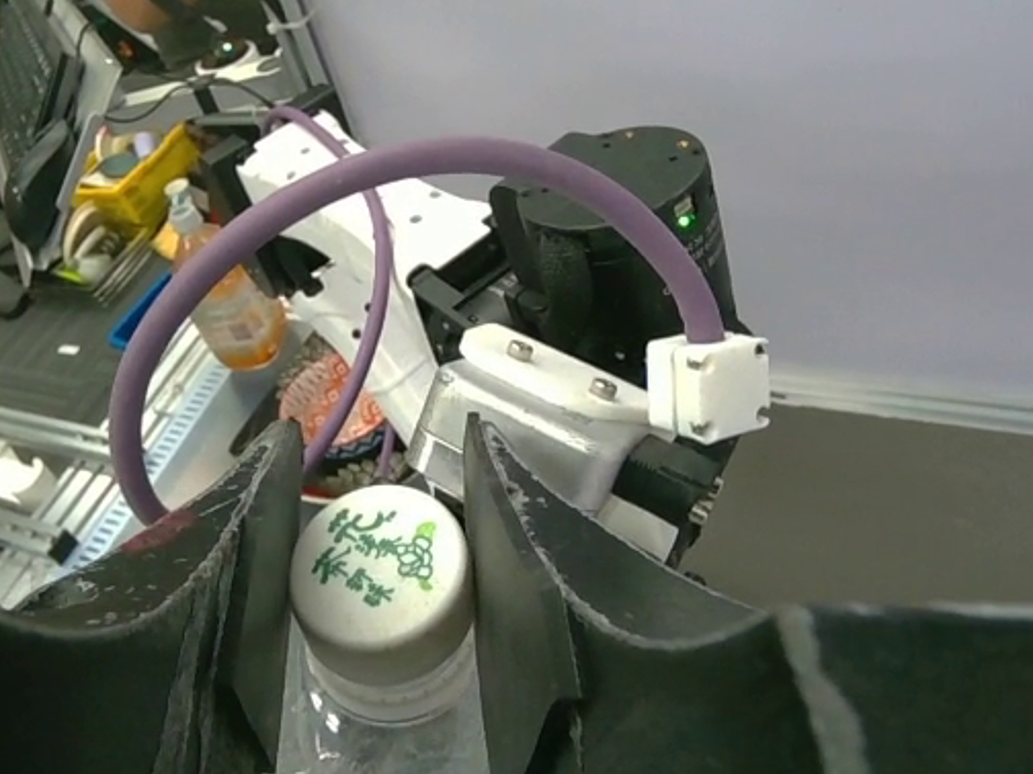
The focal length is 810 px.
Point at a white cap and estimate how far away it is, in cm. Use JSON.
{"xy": [378, 568], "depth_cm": 12.4}
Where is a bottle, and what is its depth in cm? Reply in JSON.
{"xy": [240, 322], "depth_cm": 88.0}
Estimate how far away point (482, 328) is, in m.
0.183
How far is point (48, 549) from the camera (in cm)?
79.6
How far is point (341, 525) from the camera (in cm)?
13.1
